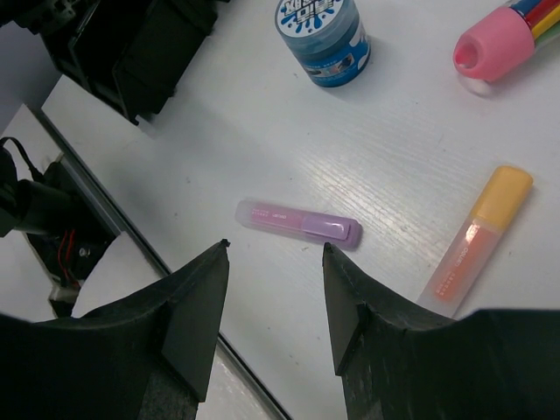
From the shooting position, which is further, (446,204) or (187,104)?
(187,104)

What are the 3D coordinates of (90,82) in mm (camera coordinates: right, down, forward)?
(-258, -164, 445)

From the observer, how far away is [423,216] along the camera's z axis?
25.8 centimetres

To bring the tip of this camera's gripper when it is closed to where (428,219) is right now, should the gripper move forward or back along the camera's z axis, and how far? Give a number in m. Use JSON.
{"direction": "forward", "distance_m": 0.107}

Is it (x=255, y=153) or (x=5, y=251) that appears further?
(x=5, y=251)

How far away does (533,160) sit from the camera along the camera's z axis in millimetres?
234

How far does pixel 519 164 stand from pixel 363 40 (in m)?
0.159

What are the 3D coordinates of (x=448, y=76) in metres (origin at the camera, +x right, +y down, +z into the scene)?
(0.130, -0.106, 0.276)

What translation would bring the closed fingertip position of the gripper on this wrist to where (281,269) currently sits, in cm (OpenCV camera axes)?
(0.0, 3.5, 15.1)

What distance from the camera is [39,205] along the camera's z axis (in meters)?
0.398

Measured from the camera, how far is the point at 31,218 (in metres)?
0.393

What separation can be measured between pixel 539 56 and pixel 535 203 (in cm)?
11.2

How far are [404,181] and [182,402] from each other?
0.230 m

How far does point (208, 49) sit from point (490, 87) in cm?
31.7

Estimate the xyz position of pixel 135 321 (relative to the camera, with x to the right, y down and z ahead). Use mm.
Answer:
(-29, 22, 65)

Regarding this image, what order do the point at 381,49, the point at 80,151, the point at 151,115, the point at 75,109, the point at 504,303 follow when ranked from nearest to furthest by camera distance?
the point at 504,303 < the point at 381,49 < the point at 151,115 < the point at 80,151 < the point at 75,109

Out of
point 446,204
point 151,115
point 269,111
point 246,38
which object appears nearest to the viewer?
point 446,204

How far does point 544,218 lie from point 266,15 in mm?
341

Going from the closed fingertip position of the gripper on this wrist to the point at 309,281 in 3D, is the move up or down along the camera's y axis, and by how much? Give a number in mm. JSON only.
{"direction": "down", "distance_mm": 42}

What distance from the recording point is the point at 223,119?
378 millimetres

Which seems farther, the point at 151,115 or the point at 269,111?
the point at 151,115

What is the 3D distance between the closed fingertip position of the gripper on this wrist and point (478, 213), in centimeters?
15.5

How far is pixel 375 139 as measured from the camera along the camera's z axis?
0.955ft

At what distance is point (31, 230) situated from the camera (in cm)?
40.7

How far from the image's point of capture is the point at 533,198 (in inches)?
8.99

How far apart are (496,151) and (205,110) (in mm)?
297

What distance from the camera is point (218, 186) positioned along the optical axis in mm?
357
